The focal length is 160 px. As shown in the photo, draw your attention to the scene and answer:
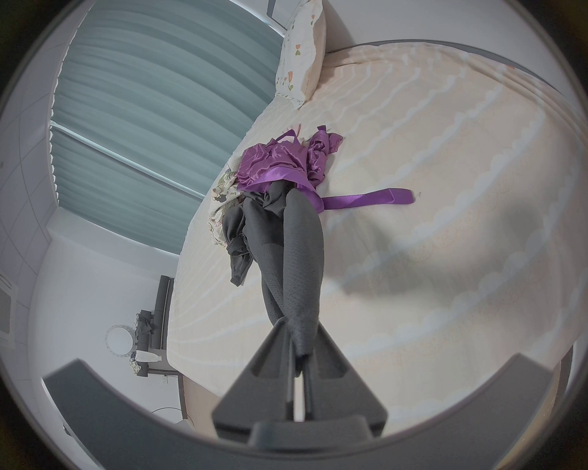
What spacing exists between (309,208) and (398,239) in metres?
0.10

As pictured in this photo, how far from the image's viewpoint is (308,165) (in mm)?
257

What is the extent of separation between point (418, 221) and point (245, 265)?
1.066 ft

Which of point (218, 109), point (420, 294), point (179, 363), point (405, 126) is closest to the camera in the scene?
point (420, 294)

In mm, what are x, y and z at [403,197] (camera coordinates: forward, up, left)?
(149, 41, -119)

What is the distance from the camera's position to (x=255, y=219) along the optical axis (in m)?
0.20

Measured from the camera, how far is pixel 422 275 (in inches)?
4.65

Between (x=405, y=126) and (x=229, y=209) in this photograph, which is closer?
(x=405, y=126)

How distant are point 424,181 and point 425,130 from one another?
8.7 cm

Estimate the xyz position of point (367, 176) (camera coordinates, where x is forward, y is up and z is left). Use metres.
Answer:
(0.198, 0.081, -0.101)

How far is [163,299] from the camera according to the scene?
202.3cm

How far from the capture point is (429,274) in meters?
0.11

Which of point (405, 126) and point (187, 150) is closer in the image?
point (405, 126)

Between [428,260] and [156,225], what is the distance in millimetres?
2860

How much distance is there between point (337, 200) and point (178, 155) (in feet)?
6.03

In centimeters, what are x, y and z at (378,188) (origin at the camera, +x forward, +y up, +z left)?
(18.1, 5.8, -10.6)

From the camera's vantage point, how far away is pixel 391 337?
0.12m

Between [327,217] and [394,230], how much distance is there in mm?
96

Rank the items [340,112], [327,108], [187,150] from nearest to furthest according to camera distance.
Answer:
[340,112]
[327,108]
[187,150]

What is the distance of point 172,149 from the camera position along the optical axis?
1239 millimetres

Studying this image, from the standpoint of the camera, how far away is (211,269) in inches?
21.02

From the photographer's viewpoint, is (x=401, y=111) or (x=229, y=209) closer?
(x=401, y=111)

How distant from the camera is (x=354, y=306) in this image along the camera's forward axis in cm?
15.5
